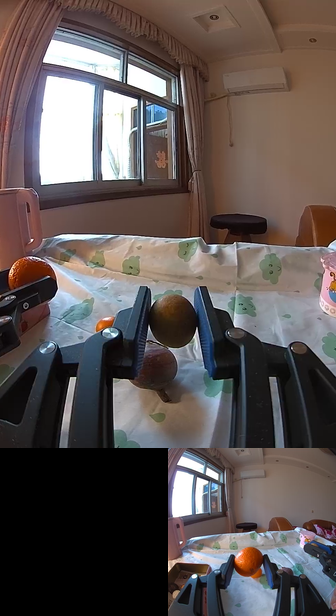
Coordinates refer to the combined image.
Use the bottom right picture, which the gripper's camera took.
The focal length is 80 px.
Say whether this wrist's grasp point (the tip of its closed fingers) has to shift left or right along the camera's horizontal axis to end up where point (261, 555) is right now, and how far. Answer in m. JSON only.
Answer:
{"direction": "right", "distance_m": 0.018}

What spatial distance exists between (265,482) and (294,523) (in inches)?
64.22

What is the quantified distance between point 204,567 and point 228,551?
0.17m

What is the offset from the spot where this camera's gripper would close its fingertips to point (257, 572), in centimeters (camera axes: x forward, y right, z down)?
(6.9, 2.1, 7.0)

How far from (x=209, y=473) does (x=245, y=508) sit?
1.60 metres

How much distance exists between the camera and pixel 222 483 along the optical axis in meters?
1.99

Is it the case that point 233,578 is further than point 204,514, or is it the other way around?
point 204,514

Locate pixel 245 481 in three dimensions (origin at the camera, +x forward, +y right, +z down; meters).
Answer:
(2.268, -0.205, -1.730)

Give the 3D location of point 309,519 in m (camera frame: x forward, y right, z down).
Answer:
(2.224, 2.017, -0.462)

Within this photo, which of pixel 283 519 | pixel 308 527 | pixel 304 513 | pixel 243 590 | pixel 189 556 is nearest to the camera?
pixel 243 590

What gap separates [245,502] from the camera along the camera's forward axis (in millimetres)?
2461

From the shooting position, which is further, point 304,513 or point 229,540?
point 304,513

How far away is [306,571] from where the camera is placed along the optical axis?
19.8cm

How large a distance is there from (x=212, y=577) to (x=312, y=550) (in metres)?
0.16

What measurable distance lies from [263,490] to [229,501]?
1111mm

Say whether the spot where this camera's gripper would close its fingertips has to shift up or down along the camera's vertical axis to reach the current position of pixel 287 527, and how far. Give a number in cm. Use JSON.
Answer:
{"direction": "up", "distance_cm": 12.9}

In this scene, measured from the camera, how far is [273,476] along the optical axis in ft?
6.82

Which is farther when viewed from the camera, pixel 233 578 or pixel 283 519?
pixel 283 519

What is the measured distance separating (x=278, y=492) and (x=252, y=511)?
107.3 centimetres

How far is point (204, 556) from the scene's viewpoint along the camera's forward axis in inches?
11.61

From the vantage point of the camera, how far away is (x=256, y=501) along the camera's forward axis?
7.880 feet

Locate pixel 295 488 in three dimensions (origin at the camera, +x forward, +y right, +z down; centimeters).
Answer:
(205.6, 146.6, -148.0)

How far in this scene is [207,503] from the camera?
1.58m

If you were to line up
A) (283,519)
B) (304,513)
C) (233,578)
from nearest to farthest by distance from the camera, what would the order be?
(233,578) → (283,519) → (304,513)

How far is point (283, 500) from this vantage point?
7.391ft

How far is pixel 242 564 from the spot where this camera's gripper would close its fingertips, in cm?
3.8

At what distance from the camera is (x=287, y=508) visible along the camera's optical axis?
7.513 ft
